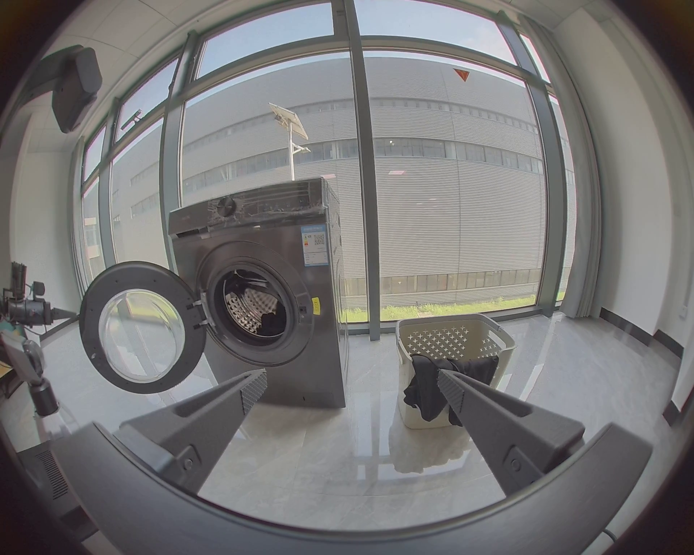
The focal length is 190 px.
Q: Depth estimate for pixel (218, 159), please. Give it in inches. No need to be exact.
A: Approximately 41 in
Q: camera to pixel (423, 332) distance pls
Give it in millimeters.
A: Approximately 694 mm
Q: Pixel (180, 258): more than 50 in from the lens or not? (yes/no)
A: No
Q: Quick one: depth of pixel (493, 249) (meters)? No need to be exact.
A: Approximately 1.11 m
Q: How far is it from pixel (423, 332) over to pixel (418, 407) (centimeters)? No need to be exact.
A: Approximately 30 cm
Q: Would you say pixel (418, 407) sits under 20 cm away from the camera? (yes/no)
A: No
